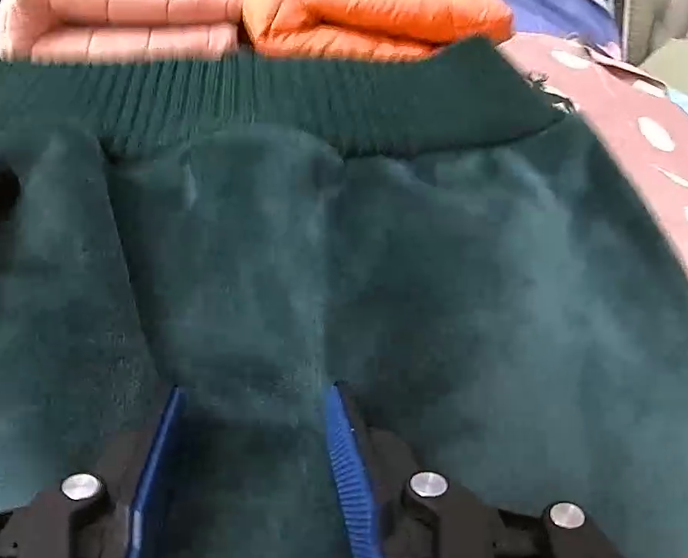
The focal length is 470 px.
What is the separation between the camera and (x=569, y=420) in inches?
5.58

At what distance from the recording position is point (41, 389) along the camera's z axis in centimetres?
11.4

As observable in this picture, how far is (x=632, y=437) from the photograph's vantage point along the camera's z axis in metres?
0.14

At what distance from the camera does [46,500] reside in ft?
0.20

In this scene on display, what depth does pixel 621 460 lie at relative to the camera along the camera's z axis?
0.13 metres

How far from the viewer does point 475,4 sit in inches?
13.15

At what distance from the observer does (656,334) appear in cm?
16.6

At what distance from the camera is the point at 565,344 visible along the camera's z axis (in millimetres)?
161

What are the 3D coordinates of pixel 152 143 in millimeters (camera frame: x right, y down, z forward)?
(-75, -55, 173)

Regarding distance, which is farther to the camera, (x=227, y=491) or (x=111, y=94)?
(x=111, y=94)

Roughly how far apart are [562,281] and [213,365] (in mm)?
137

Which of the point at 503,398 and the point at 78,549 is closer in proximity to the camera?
the point at 78,549

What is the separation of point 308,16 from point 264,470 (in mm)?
323

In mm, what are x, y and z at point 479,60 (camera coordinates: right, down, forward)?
(77, -116, 230)

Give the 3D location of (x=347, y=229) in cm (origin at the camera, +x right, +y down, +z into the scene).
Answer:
(0.1, -1.7, 16.4)

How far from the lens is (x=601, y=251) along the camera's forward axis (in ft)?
0.62

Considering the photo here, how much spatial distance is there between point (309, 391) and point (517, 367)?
0.234ft

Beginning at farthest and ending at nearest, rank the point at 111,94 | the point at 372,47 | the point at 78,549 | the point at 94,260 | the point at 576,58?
1. the point at 576,58
2. the point at 372,47
3. the point at 111,94
4. the point at 94,260
5. the point at 78,549

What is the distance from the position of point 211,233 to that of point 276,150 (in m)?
0.04

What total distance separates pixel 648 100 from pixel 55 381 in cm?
82.6

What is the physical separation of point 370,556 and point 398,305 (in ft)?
0.31

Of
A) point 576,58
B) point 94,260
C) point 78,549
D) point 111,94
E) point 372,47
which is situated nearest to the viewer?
point 78,549

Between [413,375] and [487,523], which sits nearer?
[487,523]
